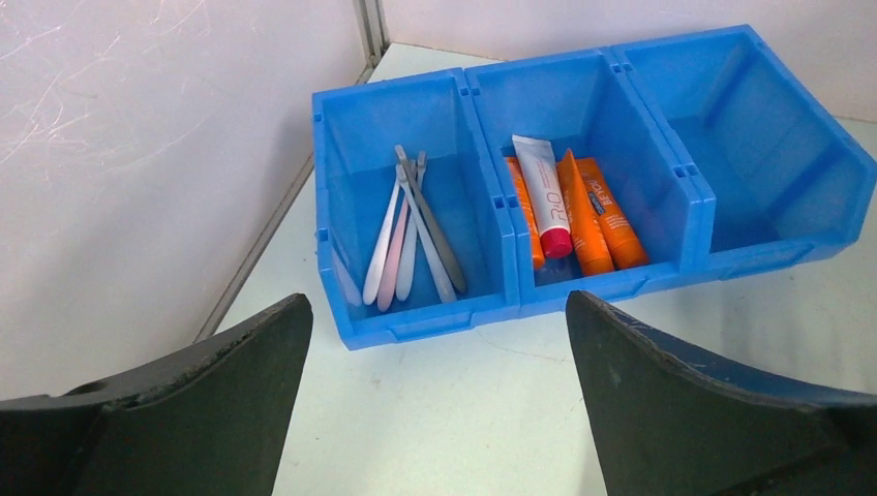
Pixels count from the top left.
the blue bin at (412, 113) horizontal offset from tool tip ... Left: 3.0cm
end effector approach offset of the blue bin at (412, 113) ... 33.9cm
